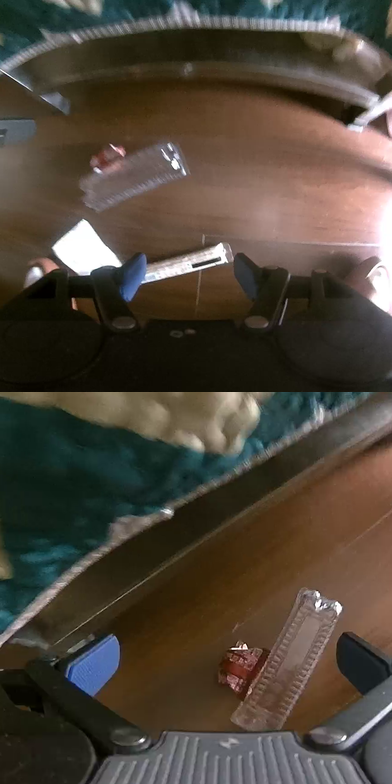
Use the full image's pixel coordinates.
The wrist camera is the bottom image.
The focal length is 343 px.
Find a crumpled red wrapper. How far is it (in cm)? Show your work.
Location: (242, 664)
Edge pixels: (228, 687), (250, 648)
Size in the image = √((250 - 228)² + (687 - 648)²) = 45 px
Real size ≈ 4.6 cm
Distance from the camera = focal length · real size / size in the image = 343 · 4.6 / 45 = 35.1 cm
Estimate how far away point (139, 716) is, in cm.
35.5
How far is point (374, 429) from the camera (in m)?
0.332
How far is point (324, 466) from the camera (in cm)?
33.3
